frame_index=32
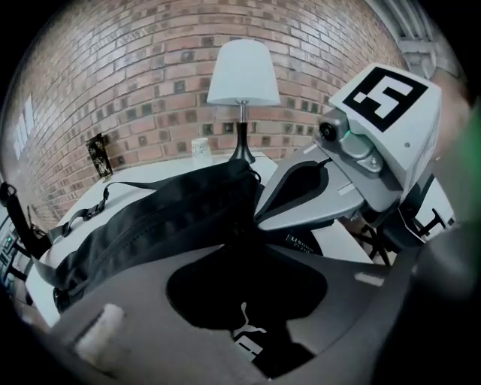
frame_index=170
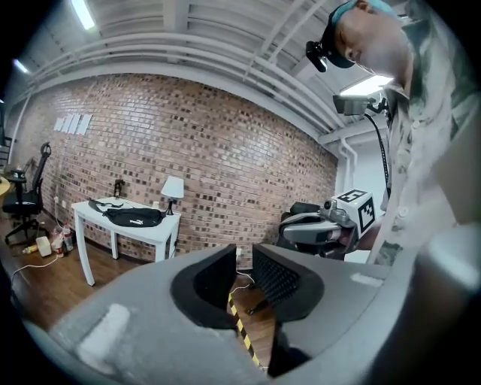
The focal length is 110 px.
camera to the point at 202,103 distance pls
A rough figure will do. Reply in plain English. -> The point at 202,103 lies at roughly 112 cm from the camera.
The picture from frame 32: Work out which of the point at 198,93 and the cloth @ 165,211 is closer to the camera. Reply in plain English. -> Looking at the point at 198,93 and the cloth @ 165,211, what sits nearer the lens is the cloth @ 165,211.
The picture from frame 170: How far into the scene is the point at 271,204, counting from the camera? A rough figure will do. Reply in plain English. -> In camera coordinates, the point at 271,204 has a depth of 148 cm.
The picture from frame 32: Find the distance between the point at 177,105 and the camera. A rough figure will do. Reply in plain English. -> The depth of the point at 177,105 is 33 cm.
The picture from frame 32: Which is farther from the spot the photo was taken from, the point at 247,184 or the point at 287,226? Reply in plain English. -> Depth comparison of the point at 247,184 and the point at 287,226: the farther is the point at 247,184.
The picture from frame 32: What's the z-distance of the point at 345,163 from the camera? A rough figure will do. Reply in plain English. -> The distance from the camera to the point at 345,163 is 8 cm.
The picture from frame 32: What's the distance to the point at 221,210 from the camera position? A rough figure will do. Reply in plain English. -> The point at 221,210 sits 12 cm from the camera.
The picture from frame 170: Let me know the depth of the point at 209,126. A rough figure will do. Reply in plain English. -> Along the camera's viewing axis, the point at 209,126 is 116 cm out.
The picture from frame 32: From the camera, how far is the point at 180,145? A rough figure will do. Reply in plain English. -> The depth of the point at 180,145 is 42 cm.
